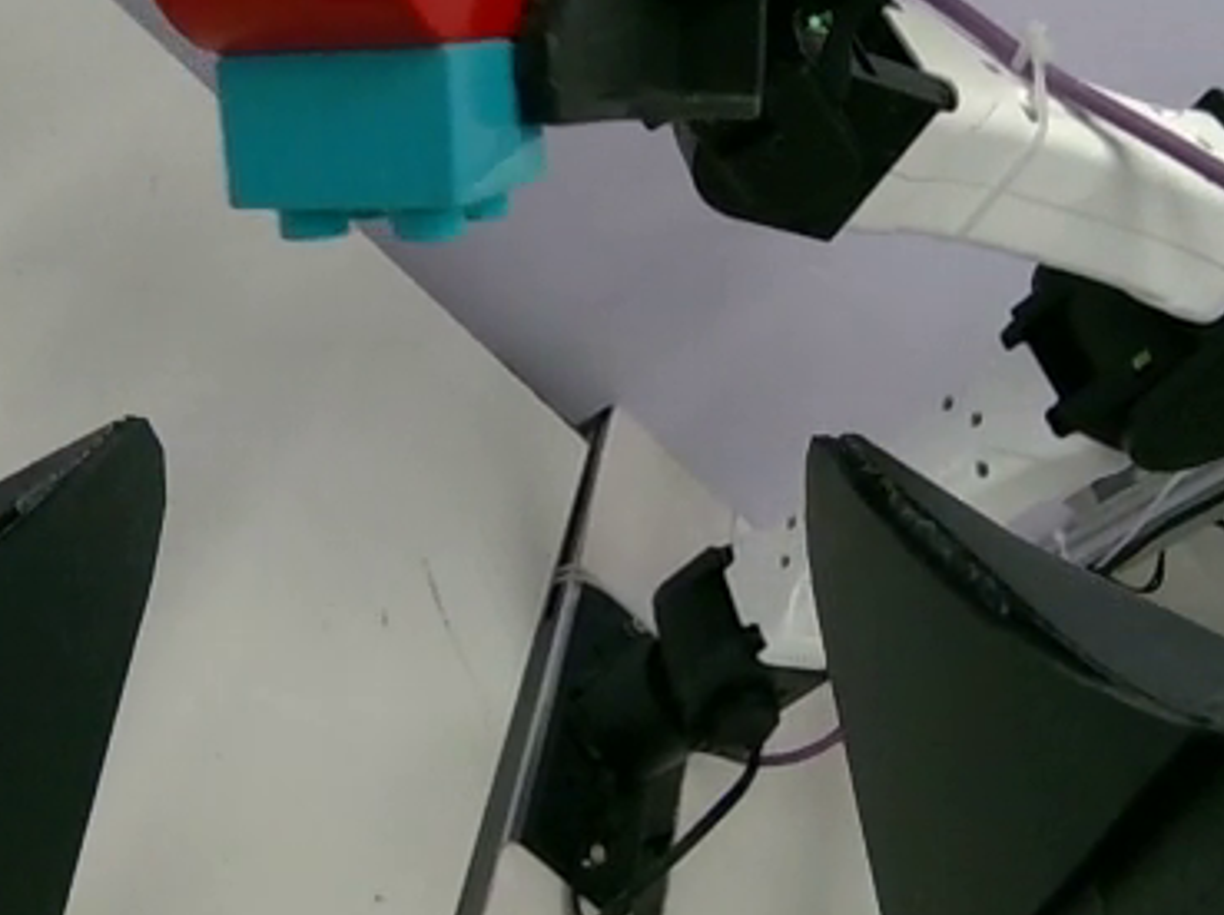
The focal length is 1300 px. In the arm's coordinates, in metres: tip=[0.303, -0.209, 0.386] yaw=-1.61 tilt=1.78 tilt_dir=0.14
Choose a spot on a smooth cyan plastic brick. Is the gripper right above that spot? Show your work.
Smooth cyan plastic brick: at (376, 137)
Going straight down, the gripper lands: below the picture
Gap right in the picture ~ -0.028 m
Gap up in the picture ~ 0.022 m
Picture right, in the arm's axes = (cos(yaw), sin(yaw)) = (cos(-1.61), sin(-1.61)) = (-0.039, -0.999)
Picture up, in the arm's axes = (-sin(yaw), cos(yaw)) = (0.999, -0.039)
Move = gap right * picture right + gap up * picture up = -0.028 * (-0.039, -0.999) + 0.022 * (0.999, -0.039) = (0.023, 0.027) m
Goal = tip + move = (0.303, -0.209) + (0.023, 0.027) = (0.326, -0.182) m
Distance to move = sqrt(0.023**2 + 0.027**2) = 0.035 m
Lined up (within 0.02 m)? 0.035 >= 0.02, so no
